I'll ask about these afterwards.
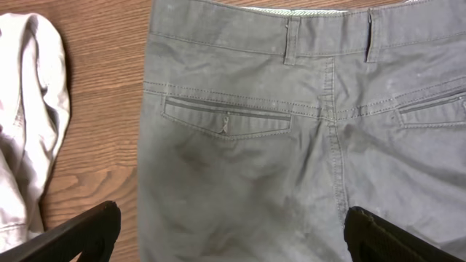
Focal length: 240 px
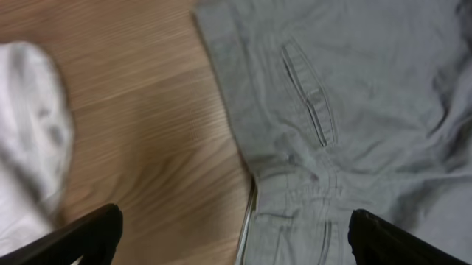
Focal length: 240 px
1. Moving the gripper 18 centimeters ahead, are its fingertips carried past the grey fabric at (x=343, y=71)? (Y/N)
N
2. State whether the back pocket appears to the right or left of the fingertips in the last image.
right
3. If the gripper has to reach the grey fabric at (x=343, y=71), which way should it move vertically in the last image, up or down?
up
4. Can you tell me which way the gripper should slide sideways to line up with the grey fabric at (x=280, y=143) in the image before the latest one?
right
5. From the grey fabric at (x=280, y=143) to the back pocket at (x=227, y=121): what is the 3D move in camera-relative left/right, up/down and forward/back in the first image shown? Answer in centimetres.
5.5 centimeters left / 2.3 centimeters up / 0.5 centimeters forward
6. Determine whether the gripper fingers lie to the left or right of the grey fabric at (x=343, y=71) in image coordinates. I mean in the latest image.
left
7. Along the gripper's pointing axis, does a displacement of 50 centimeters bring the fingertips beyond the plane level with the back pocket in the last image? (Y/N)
Y
